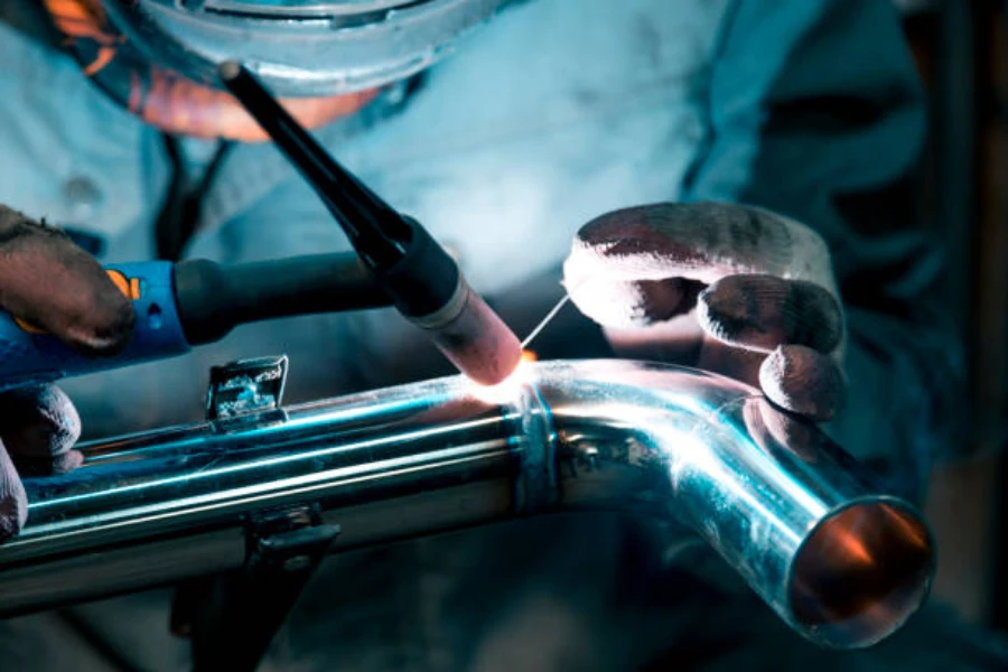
What's the pipe open end's width?
[1] 2.4 cm [2] 5.1 cm
2
How wide is the curved pipe elbow at <745, 493>, for grasping purposes?
[1] 4.9 cm [2] 7.7 cm
1
Looking at this photo, what's the depth of the pipe open end?
[1] 63.3 cm [2] 44.2 cm
2
